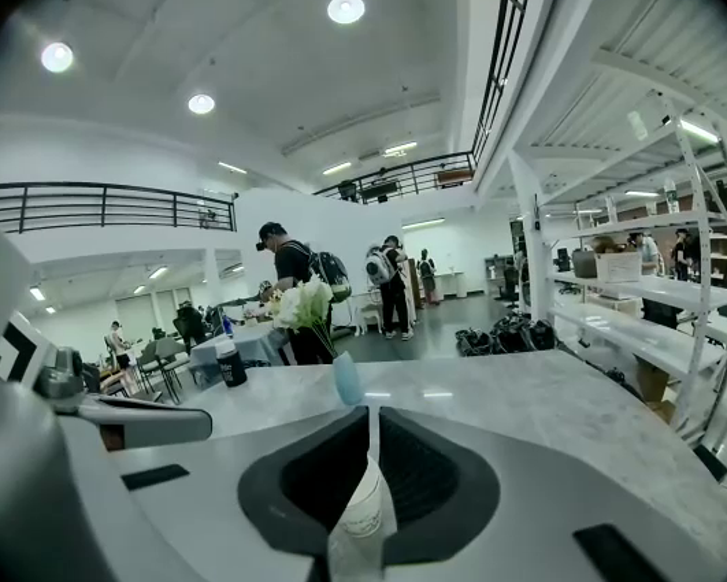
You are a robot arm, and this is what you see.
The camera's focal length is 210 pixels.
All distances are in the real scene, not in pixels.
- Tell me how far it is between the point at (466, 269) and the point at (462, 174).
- 2.36 m
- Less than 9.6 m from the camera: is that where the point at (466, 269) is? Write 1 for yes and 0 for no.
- 1
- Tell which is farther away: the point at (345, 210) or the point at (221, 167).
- The point at (221, 167)
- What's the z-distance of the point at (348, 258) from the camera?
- 3.79 m
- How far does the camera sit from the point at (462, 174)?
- 4.39 m
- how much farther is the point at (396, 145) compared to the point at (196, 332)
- 2.16 m
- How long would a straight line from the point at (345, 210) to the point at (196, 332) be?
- 3.41 m
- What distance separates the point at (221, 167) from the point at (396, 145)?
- 4.63 m
